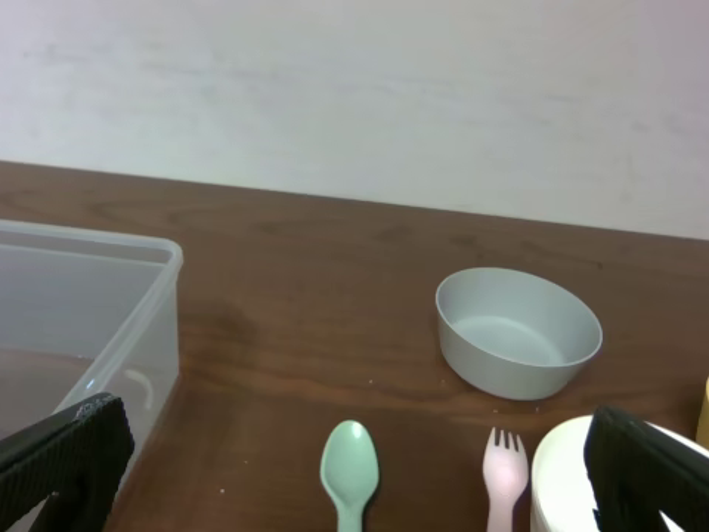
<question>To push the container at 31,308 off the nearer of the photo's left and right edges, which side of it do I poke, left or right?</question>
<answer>right</answer>
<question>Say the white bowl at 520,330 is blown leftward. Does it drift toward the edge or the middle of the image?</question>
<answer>the middle</answer>
